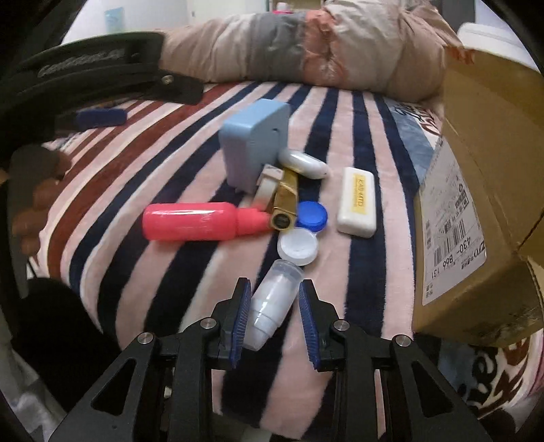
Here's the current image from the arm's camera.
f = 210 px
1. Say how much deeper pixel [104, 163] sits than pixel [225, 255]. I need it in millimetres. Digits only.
101
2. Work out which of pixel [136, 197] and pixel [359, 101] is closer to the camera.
pixel [136, 197]
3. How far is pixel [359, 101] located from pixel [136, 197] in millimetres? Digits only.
494
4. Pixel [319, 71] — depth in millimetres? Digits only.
424
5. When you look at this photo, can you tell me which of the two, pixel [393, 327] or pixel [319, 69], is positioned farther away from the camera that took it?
pixel [319, 69]
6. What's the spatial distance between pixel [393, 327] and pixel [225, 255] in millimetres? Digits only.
143
